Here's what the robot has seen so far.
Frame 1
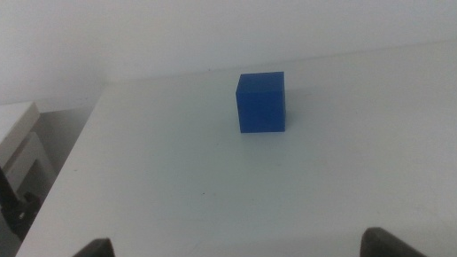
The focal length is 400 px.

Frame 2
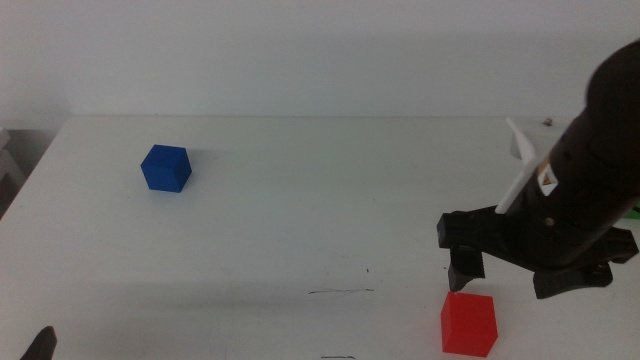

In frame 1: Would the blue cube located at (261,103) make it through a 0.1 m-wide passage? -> yes
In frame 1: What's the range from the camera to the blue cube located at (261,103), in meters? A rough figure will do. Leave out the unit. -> 0.41
